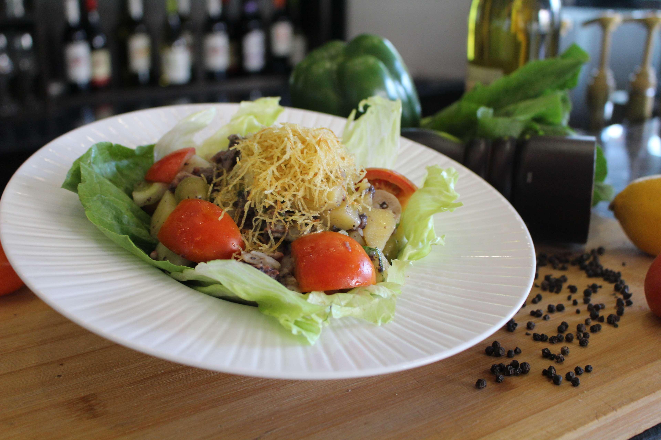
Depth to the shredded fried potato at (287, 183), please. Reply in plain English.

It's about 46.1 centimeters away.

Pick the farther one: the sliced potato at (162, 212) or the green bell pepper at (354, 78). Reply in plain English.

I'd go with the green bell pepper.

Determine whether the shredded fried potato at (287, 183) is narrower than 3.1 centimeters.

No.

